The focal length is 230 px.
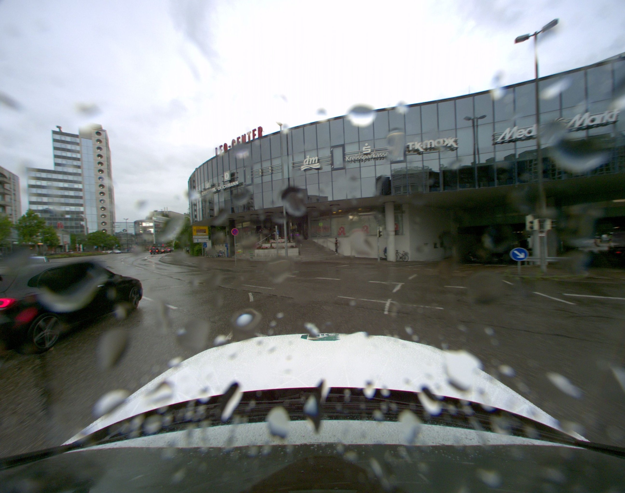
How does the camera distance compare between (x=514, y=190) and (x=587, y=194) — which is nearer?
(x=514, y=190)

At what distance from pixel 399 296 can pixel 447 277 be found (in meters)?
5.62

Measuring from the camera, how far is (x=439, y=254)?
27744mm

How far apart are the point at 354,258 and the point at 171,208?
32.0 meters

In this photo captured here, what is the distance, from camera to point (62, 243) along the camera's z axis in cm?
6624

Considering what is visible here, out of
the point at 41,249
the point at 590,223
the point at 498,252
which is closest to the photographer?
the point at 498,252

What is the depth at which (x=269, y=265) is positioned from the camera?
19.7 metres

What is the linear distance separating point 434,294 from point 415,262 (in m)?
16.2

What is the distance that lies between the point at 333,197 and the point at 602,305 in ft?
53.6

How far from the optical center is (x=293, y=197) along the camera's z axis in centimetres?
2132

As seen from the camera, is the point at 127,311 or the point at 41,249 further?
the point at 41,249

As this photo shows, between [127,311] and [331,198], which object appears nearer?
[127,311]

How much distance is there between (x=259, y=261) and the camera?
2250cm

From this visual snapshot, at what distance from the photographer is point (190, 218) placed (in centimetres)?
3960

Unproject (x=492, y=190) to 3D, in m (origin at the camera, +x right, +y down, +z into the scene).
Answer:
(13.32, -4.13, 17.79)

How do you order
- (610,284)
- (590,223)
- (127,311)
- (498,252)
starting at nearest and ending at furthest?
(127,311) → (610,284) → (498,252) → (590,223)

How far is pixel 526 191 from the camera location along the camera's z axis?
18.9m

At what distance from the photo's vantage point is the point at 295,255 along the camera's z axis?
893 inches

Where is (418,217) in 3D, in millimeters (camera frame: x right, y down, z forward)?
(10649, -2865, 24559)

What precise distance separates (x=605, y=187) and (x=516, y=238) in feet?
138

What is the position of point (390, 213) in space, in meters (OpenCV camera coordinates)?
(6.82, -2.87, 21.56)

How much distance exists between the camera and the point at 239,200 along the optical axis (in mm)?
19918

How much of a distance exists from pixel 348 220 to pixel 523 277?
1611 cm
